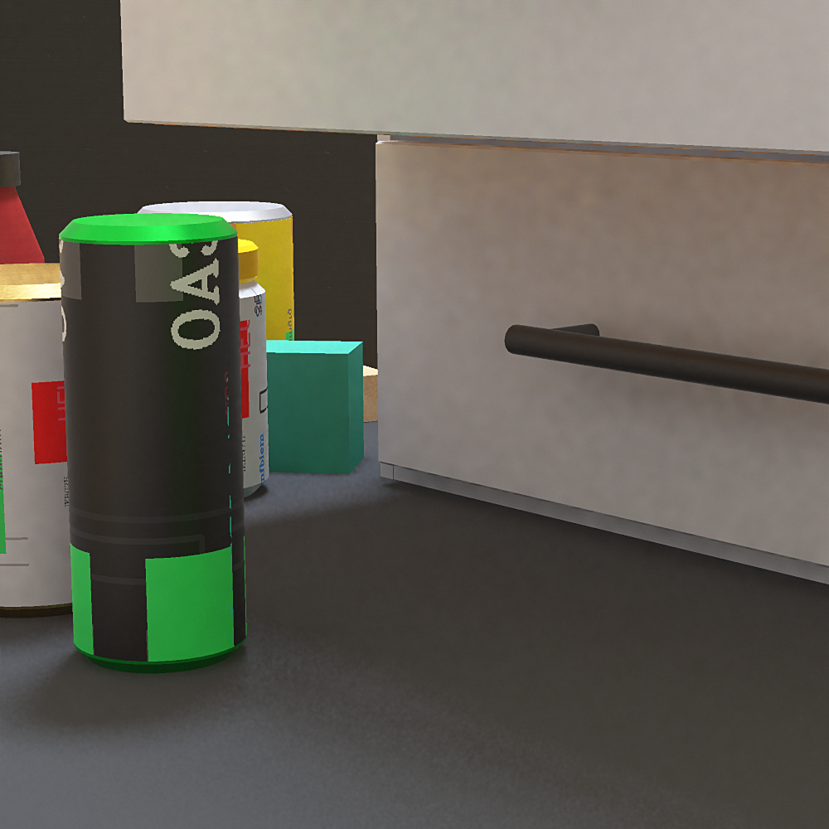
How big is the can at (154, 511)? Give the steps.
Real span ≈ 13.7 cm
Opposite edges: (148, 213), (158, 672)
Apparent span = √((158 - 148)² + (672 - 213)²) = 459 px
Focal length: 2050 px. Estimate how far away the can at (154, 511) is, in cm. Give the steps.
Depth = focal length · real span / apparent span = 2050 · 13.7 / 459 = 61.2 cm
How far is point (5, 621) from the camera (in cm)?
67.2
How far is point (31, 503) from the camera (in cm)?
66.5
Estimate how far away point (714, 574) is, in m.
0.725
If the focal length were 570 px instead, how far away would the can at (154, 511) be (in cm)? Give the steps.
Depth = focal length · real span / apparent span = 570 · 13.7 / 459 = 17.0 cm
